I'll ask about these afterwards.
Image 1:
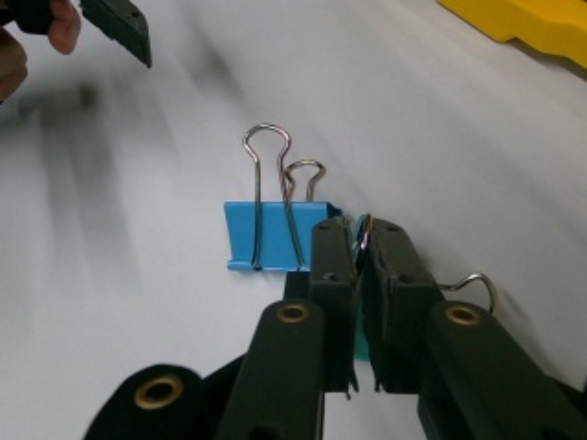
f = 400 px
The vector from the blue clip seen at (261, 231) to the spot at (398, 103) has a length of 3.5 inches.
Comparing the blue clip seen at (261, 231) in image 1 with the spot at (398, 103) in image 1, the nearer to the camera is the blue clip seen at (261, 231) in image 1.
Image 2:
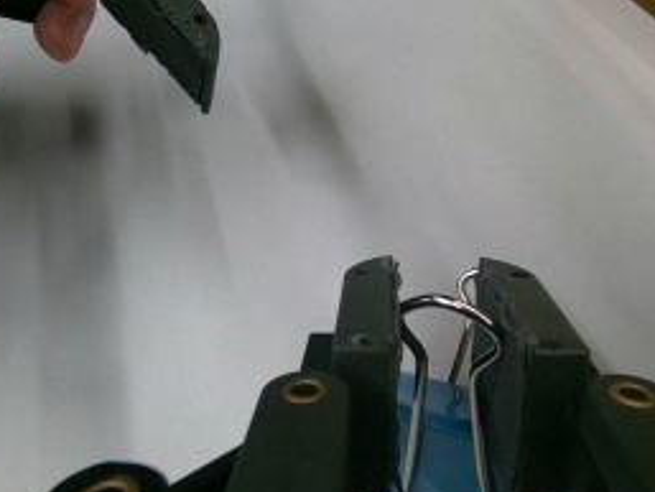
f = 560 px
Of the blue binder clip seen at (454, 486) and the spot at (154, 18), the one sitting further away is the spot at (154, 18).
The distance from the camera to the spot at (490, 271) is 3.7 inches.
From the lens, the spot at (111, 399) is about 5.9 inches away.
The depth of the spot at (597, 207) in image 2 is 5.7 inches.
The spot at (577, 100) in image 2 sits 6.7 inches from the camera.
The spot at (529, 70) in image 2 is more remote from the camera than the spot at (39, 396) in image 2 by 1.2 inches.
